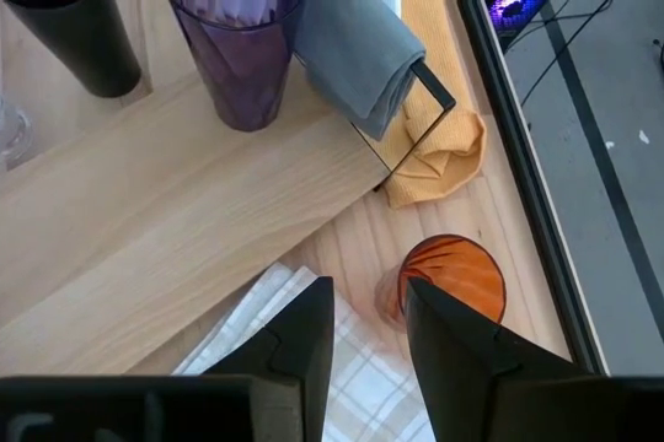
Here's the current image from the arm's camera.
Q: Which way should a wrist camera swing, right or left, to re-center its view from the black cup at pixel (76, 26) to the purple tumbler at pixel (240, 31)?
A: right
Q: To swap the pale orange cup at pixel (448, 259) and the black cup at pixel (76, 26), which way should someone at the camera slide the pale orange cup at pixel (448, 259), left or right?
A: left
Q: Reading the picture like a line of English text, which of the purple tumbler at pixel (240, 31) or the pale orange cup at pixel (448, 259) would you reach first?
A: the purple tumbler
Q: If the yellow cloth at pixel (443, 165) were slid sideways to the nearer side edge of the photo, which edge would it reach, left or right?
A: right
